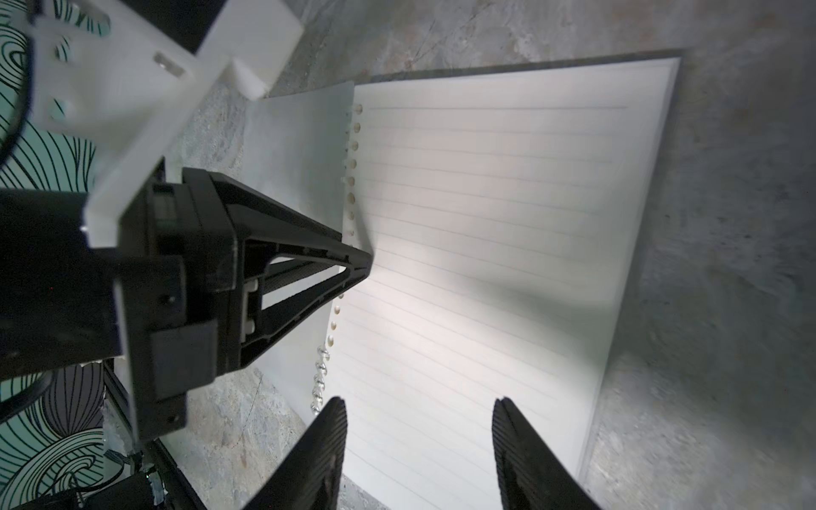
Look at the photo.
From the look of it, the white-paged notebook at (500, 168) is 134mm from the camera.
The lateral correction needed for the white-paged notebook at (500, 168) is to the right.
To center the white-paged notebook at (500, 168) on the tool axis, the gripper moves 39mm right and 60mm up.
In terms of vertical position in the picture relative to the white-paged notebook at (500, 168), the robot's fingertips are further down.
